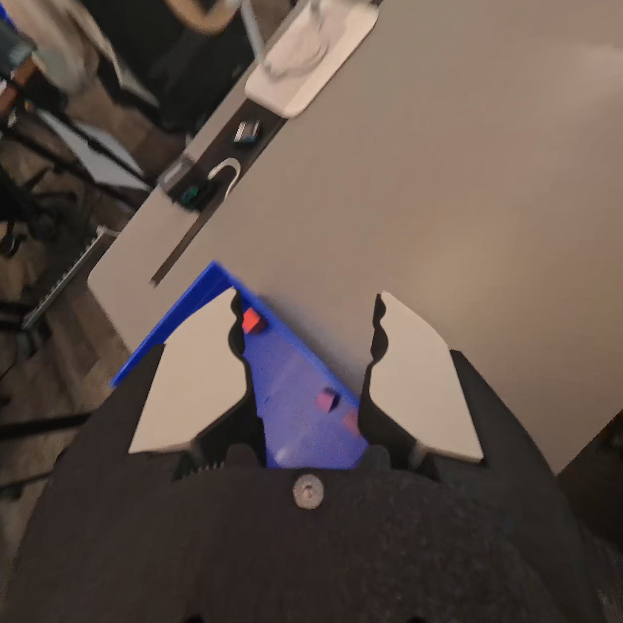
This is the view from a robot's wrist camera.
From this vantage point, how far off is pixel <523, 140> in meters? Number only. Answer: 0.326
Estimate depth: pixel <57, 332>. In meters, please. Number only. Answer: 1.768
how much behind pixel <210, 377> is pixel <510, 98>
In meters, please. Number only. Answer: 0.265
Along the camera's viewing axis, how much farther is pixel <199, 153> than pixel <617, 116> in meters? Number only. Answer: 0.225
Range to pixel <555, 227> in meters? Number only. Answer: 0.296
